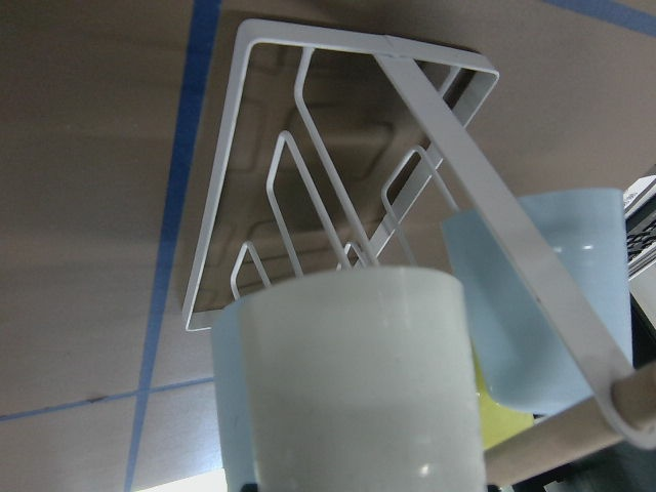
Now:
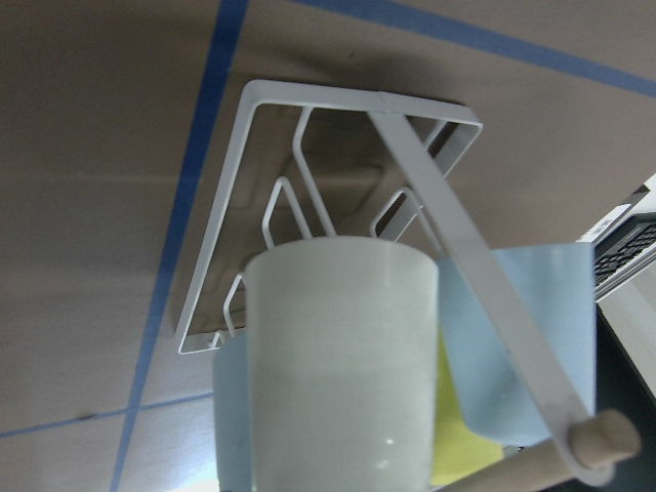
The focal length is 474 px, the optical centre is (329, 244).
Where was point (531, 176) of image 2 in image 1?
[554, 136]
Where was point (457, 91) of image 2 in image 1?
[473, 34]
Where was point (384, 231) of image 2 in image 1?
[398, 197]
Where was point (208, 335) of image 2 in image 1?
[216, 312]
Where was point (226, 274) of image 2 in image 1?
[231, 244]
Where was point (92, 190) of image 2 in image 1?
[82, 147]
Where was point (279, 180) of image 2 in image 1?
[281, 136]
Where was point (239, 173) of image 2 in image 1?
[239, 129]
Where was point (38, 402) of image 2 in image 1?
[45, 383]
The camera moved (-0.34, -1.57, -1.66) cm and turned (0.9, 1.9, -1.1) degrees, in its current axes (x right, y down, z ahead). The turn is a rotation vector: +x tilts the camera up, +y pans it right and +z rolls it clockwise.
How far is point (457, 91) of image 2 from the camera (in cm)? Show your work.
Same point in image 1: (473, 34)
Lens distortion: small
Without the rotation = (473, 34) rotated by (-0.9, -1.9, 1.1) degrees = (459, 47)
Disparity in y = 47 − 91 = -44 px
Pixels from centre = 47 − 244 = -197 px
Depth = (focal length × move down − pixels from centre × move ahead) / disparity = (474 × (-1.57) − (-197) × (-1.66)) / (-44) = (-744.18 − 327.02) / (-44) = -1071.2 / (-44) = 24.3 cm
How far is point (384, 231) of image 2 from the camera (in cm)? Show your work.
Same point in image 1: (398, 197)
Lens distortion: small
Without the rotation = (398, 197) rotated by (-0.9, -1.9, 1.1) degrees = (383, 206)
Disparity in y = 206 − 231 = -25 px
Pixels from centre = 206 − 244 = -38 px
Depth = (focal length × move down − pixels from centre × move ahead) / disparity = (474 × (-1.57) − (-38) × (-1.66)) / (-25) = (-744.18 − 63.08) / (-25) = -807.26 / (-25) = 32.3 cm
